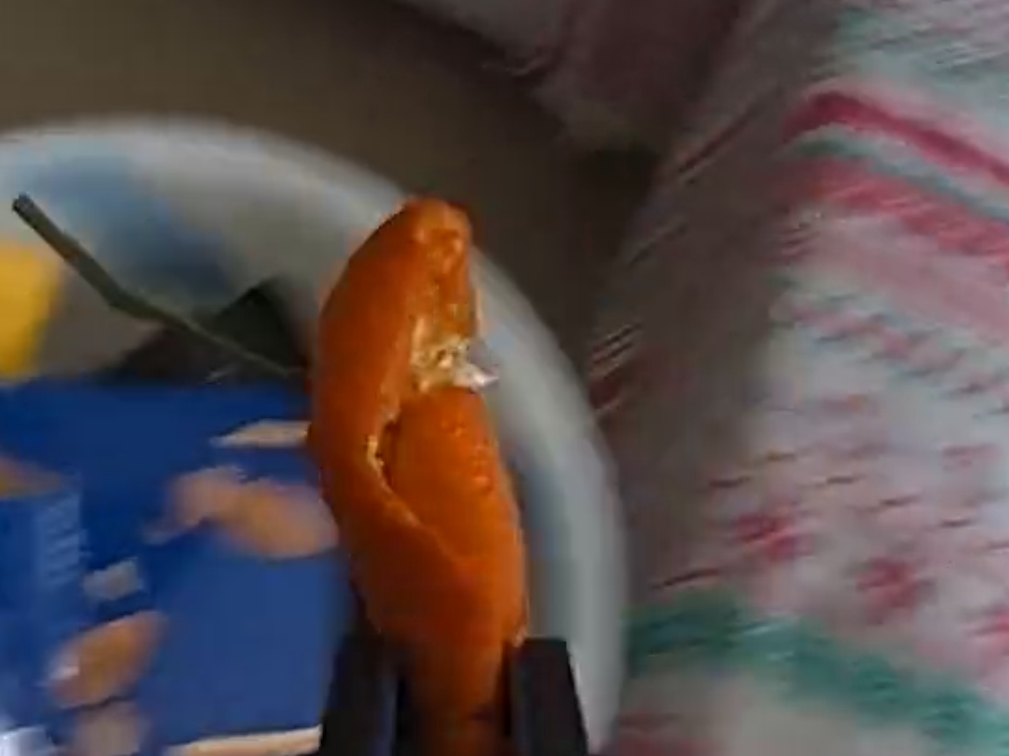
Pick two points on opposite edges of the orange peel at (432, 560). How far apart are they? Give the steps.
Actual size: about 1.9 cm
Endpoints: (349, 575), (524, 544)
Size in the image = sqrt((524 - 349)^2 + (575 - 544)^2) = 178 px
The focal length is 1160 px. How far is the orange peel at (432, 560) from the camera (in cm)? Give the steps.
Distance = focal length * actual size / size in the image = 1160 * 1.9 / 178 = 12.4 cm
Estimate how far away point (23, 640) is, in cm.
17.4
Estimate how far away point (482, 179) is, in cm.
63.3
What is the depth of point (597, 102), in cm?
52.0
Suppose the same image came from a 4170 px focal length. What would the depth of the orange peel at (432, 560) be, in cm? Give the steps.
Distance = focal length * actual size / size in the image = 4170 * 1.9 / 178 = 44.5 cm
